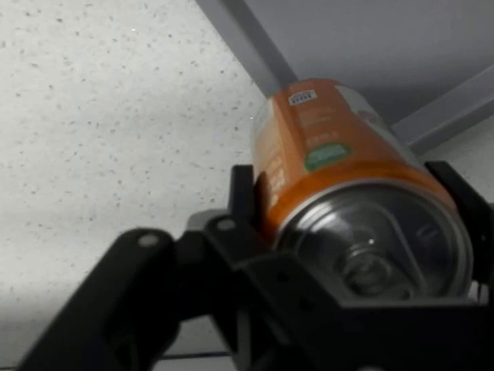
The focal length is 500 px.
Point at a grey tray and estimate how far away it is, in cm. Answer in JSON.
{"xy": [439, 1], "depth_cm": 28.4}
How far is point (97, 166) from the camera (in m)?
0.327
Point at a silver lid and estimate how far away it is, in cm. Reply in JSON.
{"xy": [376, 237], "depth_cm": 13.0}
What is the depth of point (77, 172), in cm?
32.8
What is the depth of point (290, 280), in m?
0.092
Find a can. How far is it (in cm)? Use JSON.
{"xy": [357, 209], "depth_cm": 12.9}
